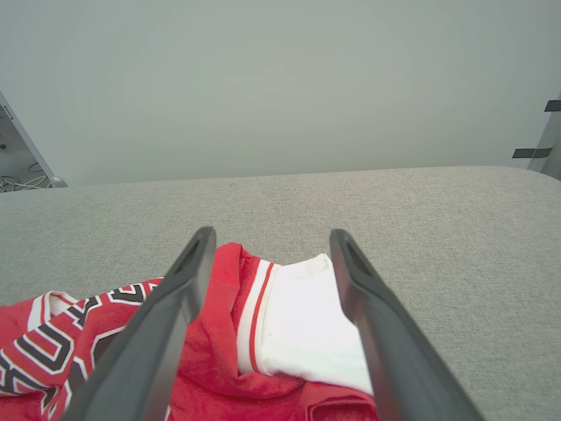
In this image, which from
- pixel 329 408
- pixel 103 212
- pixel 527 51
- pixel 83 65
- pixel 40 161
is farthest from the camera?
pixel 40 161

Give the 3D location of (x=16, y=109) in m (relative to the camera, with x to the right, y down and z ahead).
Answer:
(-0.669, -0.258, 0.664)

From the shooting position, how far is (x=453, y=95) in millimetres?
528

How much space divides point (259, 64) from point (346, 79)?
16.6 centimetres

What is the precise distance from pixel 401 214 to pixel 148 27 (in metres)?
0.550

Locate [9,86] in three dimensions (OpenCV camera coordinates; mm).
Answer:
(-652, -300, 625)

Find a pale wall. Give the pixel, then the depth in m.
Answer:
(263, 87), 0.559 m

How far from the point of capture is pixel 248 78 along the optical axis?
0.552 metres

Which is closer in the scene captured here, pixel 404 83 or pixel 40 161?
pixel 404 83

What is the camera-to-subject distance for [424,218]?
326 mm

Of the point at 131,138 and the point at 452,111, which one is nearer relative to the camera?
the point at 452,111

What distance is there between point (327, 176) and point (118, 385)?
0.407 meters

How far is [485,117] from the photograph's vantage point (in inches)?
21.54

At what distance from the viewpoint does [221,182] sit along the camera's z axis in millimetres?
445

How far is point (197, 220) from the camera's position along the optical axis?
35.3 centimetres

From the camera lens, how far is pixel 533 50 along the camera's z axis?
1.542 feet

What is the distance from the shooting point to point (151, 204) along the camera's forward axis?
39.5cm

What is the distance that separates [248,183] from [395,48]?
0.345 meters
